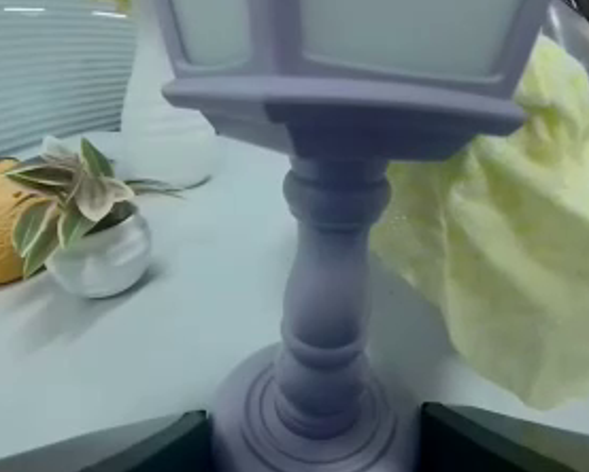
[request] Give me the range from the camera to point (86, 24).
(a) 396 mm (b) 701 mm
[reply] (b)
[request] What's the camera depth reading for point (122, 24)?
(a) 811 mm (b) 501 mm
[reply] (a)
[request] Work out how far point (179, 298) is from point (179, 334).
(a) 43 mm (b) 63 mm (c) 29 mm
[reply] (c)
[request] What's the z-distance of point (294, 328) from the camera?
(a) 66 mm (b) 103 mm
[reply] (a)
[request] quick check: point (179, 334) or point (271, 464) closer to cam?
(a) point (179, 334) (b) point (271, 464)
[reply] (b)
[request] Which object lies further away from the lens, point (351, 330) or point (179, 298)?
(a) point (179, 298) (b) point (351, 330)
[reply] (a)
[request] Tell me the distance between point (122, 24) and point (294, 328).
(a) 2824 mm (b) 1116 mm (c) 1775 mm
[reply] (b)
